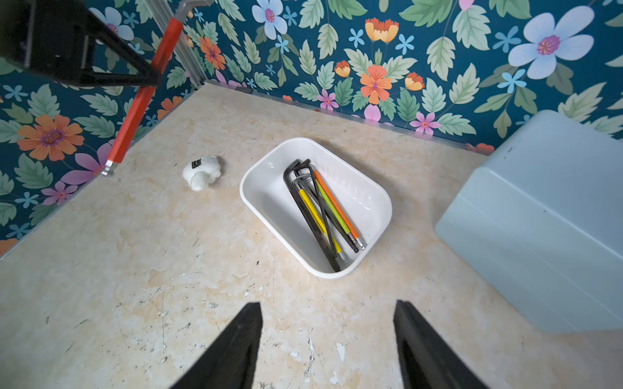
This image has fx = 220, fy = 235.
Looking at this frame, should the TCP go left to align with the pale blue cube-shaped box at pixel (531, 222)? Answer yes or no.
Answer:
no
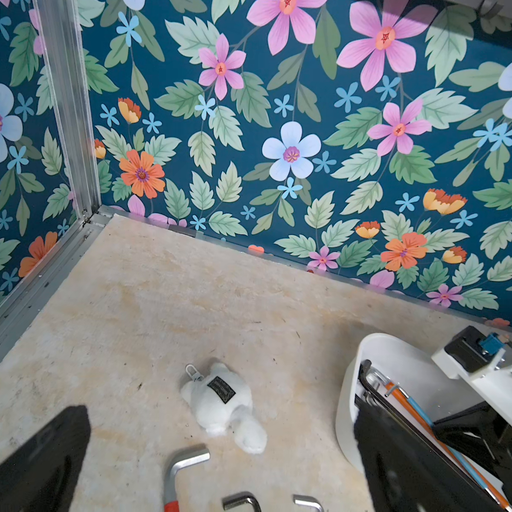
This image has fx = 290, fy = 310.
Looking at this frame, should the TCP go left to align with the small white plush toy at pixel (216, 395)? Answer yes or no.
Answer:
yes
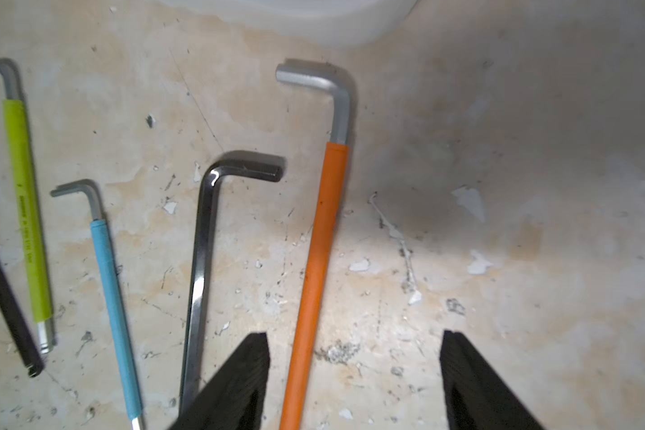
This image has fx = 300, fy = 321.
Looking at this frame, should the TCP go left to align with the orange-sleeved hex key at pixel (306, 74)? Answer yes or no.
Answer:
yes
